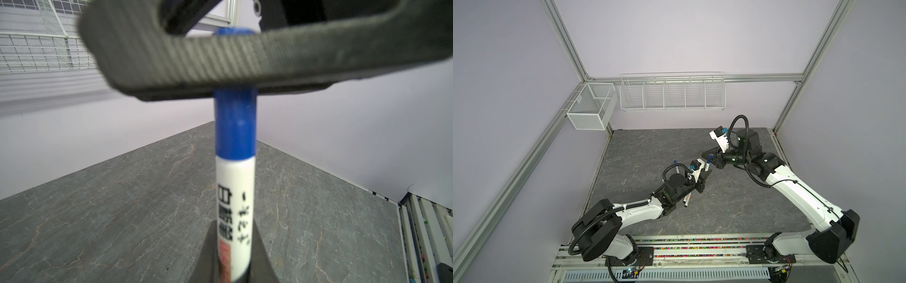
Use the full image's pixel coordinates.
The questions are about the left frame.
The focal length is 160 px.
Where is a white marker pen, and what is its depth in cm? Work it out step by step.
Position in the image: (235, 195)
Edge pixels: (216, 184), (254, 184)
Apparent span = 254 - 216 = 38 px
True span ≈ 1.2 cm
Distance from the camera = focal length · true span / apparent span = 160 · 1.2 / 38 = 5.1 cm
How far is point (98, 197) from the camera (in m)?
0.371
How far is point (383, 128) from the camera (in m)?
0.463
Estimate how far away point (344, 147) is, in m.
0.535
